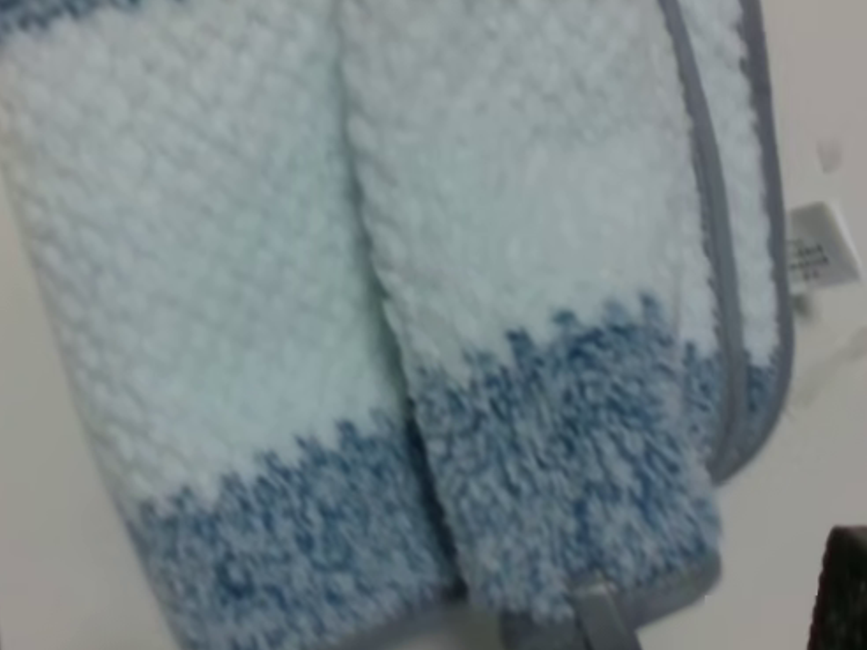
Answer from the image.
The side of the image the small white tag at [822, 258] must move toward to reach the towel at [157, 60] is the left.
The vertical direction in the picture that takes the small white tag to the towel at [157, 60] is up.
